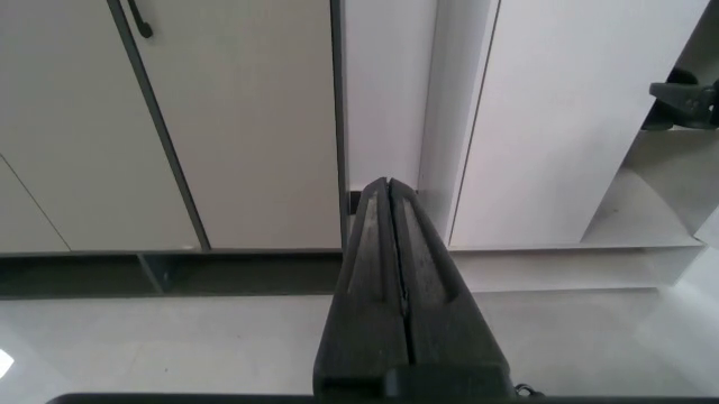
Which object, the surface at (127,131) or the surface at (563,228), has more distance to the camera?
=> the surface at (563,228)
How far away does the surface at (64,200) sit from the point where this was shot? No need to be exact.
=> about 0.63 m
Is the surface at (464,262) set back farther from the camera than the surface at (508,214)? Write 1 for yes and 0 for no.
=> 1
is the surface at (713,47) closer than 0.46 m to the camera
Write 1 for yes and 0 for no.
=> 0
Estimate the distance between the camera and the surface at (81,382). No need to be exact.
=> about 0.68 m
